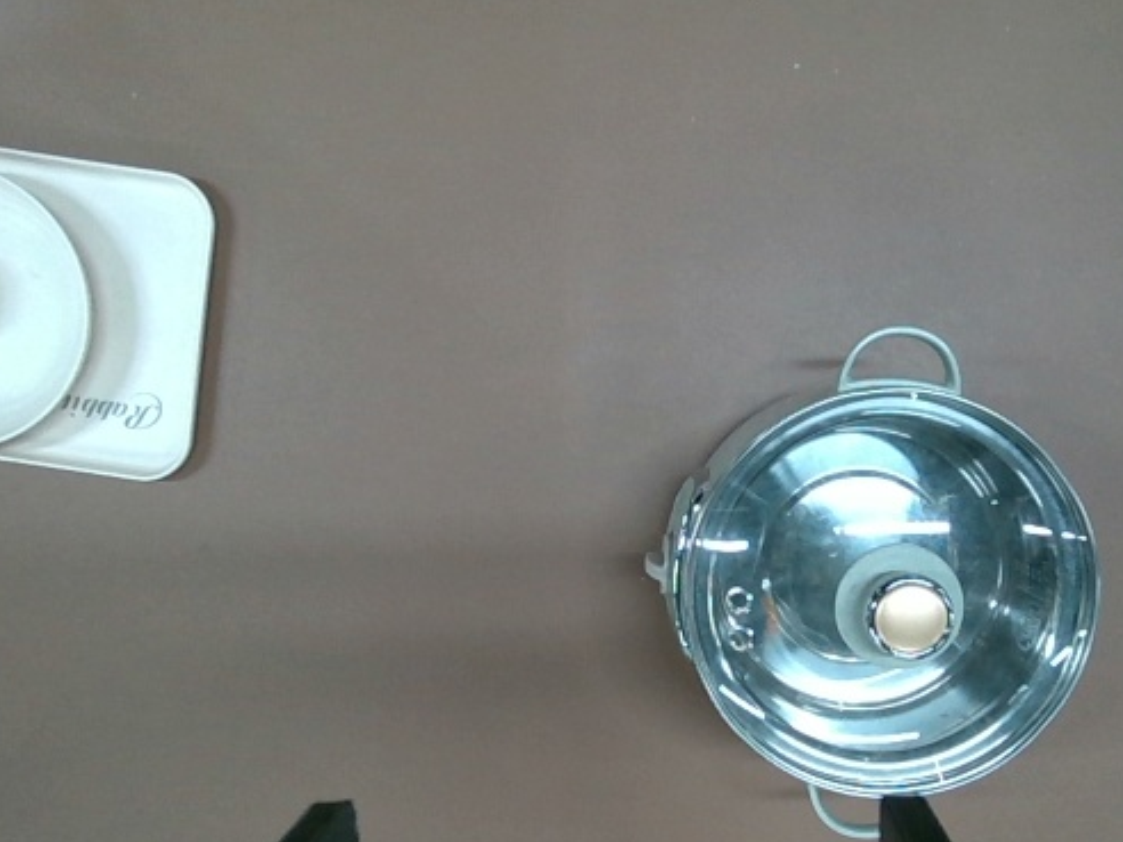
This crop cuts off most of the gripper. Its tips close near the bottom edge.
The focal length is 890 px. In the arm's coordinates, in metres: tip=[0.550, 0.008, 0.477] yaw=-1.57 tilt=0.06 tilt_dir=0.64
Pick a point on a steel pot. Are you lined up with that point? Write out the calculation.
Steel pot: pixel (873, 569)
Going straight down, the gripper lands at: (679, 549)
Error right in the image ≈ 0.106 m
Error up in the image ≈ -0.004 m
Image right, in the arm's axes = (cos(yaw), sin(yaw)) = (cos(-1.57), sin(-1.57)) = (0.001, -1.000)
Image up, in the arm's axes = (-sin(yaw), cos(yaw)) = (1.000, 0.001)
Move = error right × image right + error up × image up = 0.106 × (0.001, -1.000) + (-0.004) × (1.000, 0.001) = (-0.004, -0.106) m
New position = tip + move = (0.550, 0.008) + (-0.004, -0.106) = (0.546, -0.098) m
Length of the move = √((-0.004)² + (-0.106)²) = 0.106 m
Lined up (within 0.02 m)? 0.106 ≥ 0.02, so no
